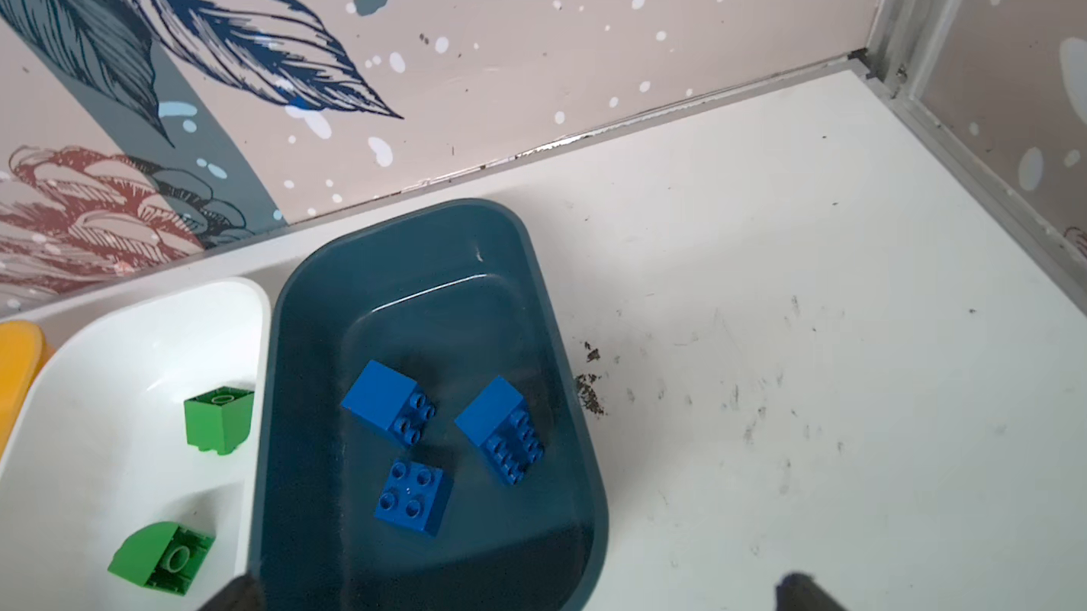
Give me the range from the camera to the small blue lego at (x=387, y=400). 30.5 centimetres.
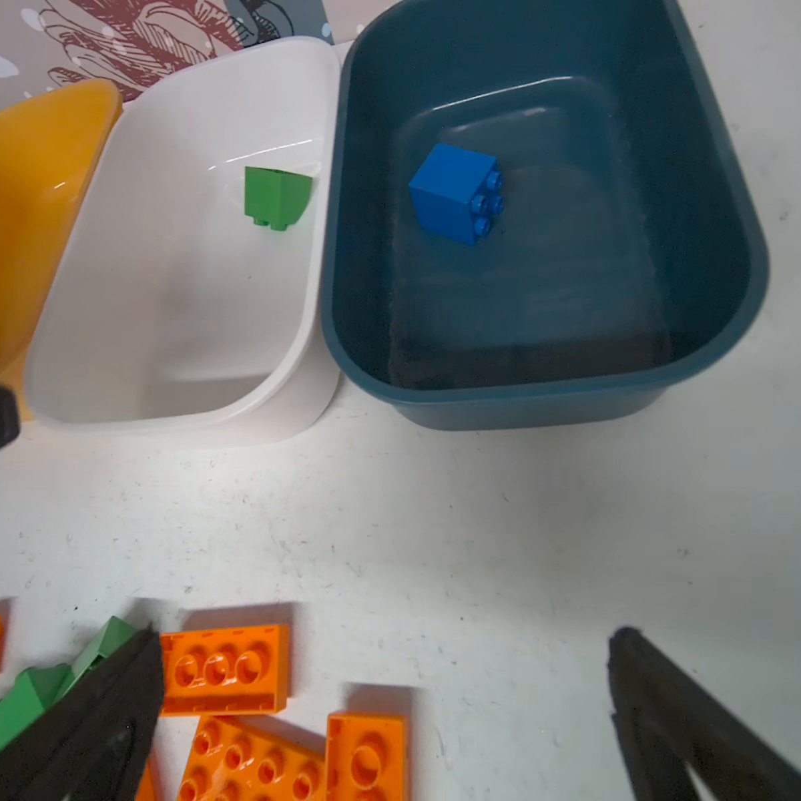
Give me the range from the camera to the small blue lego. 24.1 centimetres.
